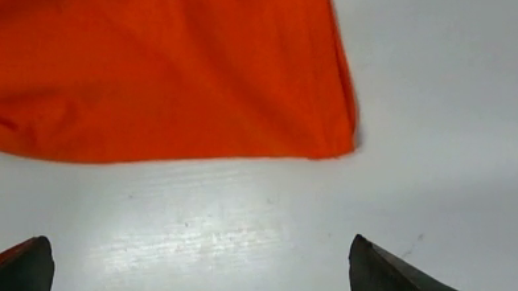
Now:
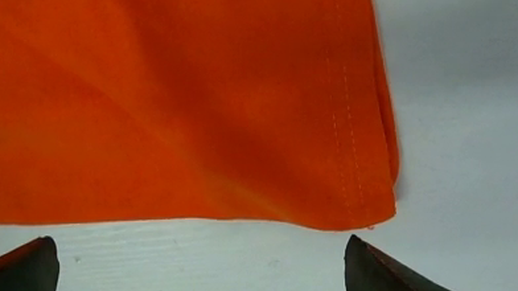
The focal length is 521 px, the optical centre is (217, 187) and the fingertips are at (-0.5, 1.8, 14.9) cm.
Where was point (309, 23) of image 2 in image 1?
[291, 14]
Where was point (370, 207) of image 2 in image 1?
[335, 142]
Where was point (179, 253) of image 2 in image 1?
[203, 190]
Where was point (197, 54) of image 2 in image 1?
[222, 35]
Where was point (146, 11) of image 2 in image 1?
[193, 9]
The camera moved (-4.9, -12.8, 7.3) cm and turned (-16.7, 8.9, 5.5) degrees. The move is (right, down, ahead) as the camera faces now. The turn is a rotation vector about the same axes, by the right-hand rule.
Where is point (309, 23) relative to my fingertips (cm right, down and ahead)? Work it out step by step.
In image 1: (291, 14)
Lens distortion: small
Corrected for the turn = (291, 14) rotated by (16.7, -8.9, -5.5) degrees = (187, -180)
Parallax in y = -180 − 23 = -203 px
Pixels from centre = -180 − 187 = -367 px
Depth = (focal length × move down − pixels from centre × move ahead) ÷ parallax = (521 × (-12.8) − (-367) × 7.3) ÷ (-203) = (-6668.8 − (-2679.1)) ÷ (-203) = -3989.7 ÷ (-203) = 19.7 cm
Right of the camera = (x − centre x) × depth ÷ focal length = (309 − 217) × 19.7 ÷ 521 = 3.5 cm
Down from the camera = (y − centre y) × depth ÷ focal length = (23 − 187) × 19.7 ÷ 521 = -6.2 cm
From the fingertips = (right, down, depth) − fingertips = (3.5, -6.2, 19.7) − (-0.5, 1.8, 14.9) = (4.0, -8.0, 4.8) cm
If I closed now, would that point be between the fingertips? no
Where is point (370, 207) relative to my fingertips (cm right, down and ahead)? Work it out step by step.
In image 1: (335, 142)
Lens distortion: small
Corrected for the turn = (335, 142) rotated by (16.7, -8.9, -5.5) degrees = (245, -25)
Parallax in y = -25 − 207 = -232 px
Pixels from centre = -25 − 187 = -212 px
Depth = (focal length × move down − pixels from centre × move ahead) ÷ parallax = (521 × (-12.8) − (-212) × 7.3) ÷ (-232) = (-6668.8 − (-1547.6)) ÷ (-232) = -5121.2 ÷ (-232) = 22.1 cm
Right of the camera = (x − centre x) × depth ÷ focal length = (370 − 217) × 22.1 ÷ 521 = 6.5 cm
Down from the camera = (y − centre y) × depth ÷ focal length = (207 − 187) × 22.1 ÷ 521 = 0.8 cm
From the fingertips = (right, down, depth) − fingertips = (6.5, 0.8, 22.1) − (-0.5, 1.8, 14.9) = (7.0, -1.0, 7.2) cm
If I closed now, would that point be between the fingertips? no
